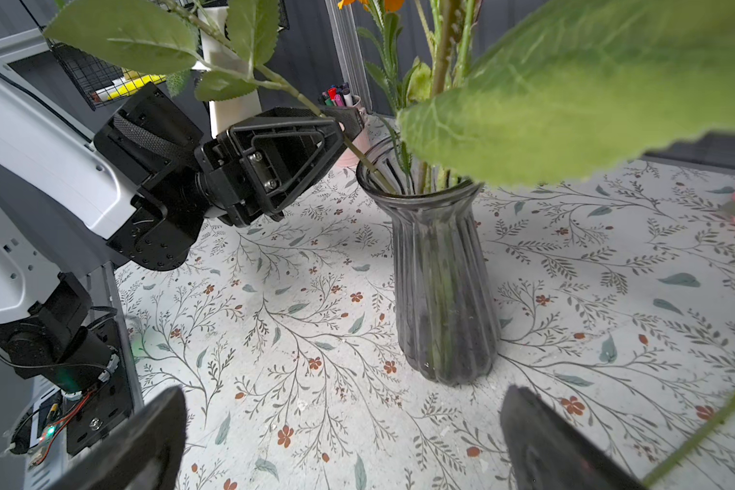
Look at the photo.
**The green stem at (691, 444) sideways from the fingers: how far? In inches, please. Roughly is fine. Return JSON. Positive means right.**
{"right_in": 10}

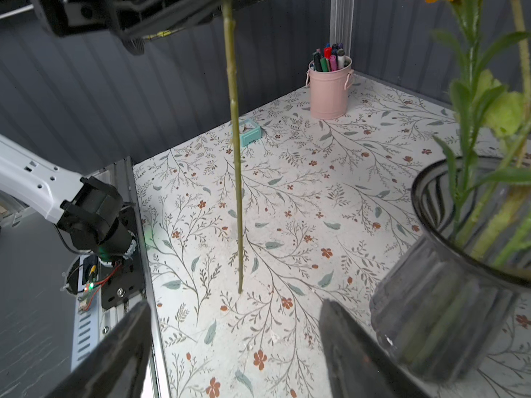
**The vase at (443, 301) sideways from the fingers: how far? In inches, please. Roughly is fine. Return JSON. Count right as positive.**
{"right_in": 7}

